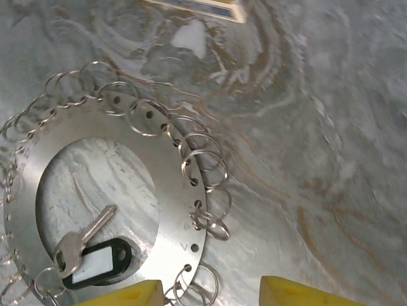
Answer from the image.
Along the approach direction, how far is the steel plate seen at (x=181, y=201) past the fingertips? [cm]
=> About 7.0 centimeters.
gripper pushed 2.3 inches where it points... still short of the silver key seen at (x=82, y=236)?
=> Yes.
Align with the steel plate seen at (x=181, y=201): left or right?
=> Left.
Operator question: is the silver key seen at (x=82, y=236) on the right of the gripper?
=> No.
